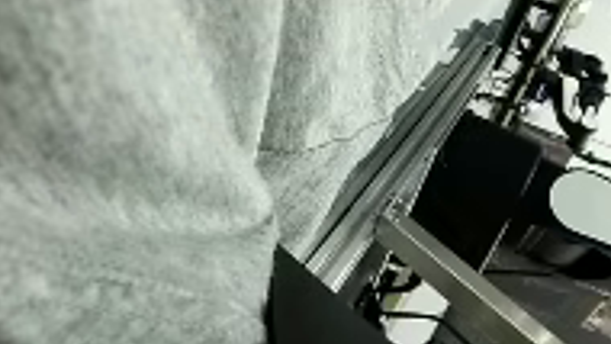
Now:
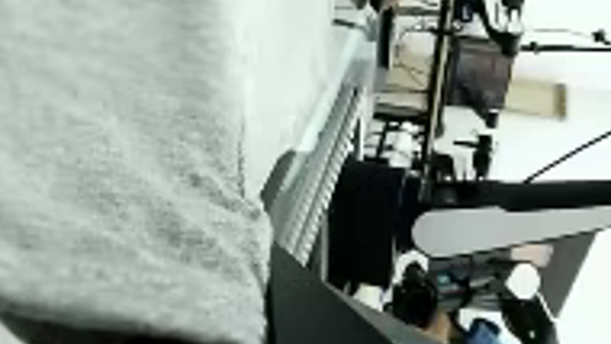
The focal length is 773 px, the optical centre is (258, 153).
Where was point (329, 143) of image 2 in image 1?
[456, 80]
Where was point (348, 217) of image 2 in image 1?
[456, 174]
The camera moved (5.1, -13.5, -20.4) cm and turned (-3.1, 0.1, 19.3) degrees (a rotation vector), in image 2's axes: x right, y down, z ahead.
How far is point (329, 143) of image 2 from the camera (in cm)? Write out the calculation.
In image 1: (456, 80)
Lens distortion: small
Without the rotation = (456, 80) rotated by (3.1, -0.1, -19.3) degrees = (414, -23)
Shift in y = -23 - 143 = -166 px
Pixels from centre = -23 - 153 = -176 px
Depth = (focal length * move down - pixels from centre * move ahead) / shift = (773 * (-13.5) - (-176) * (-20.4)) / (-166) = (-10435.5 - 3590.4) / (-166) = -14025.9 / (-166) = 84.5 cm
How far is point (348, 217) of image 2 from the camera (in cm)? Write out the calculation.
In image 1: (456, 174)
Lens distortion: small
Without the rotation = (456, 174) rotated by (3.1, -0.1, -19.3) degrees = (444, 66)
Shift in y = 66 - 217 = -151 px
Pixels from centre = 66 - 153 = -87 px
Depth = (focal length * move down - pixels from centre * move ahead) / shift = (773 * (-13.5) - (-87) * (-20.4)) / (-151) = (-10435.5 - 1774.8) / (-151) = -12210.3 / (-151) = 80.9 cm
